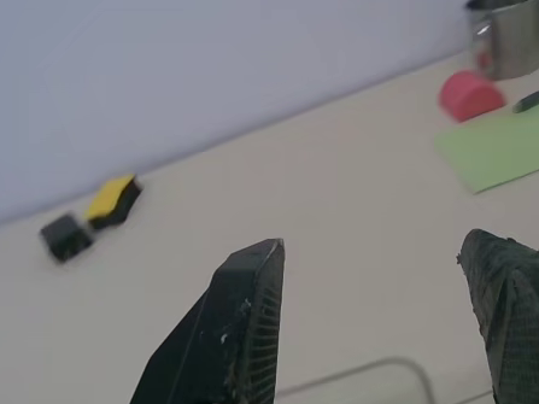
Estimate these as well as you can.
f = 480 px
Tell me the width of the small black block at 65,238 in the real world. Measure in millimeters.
41 mm
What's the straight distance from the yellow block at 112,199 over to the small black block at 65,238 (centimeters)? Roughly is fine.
7 cm
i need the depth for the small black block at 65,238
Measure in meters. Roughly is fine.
0.49 m
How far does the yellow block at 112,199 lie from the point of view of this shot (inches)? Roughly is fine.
21 in
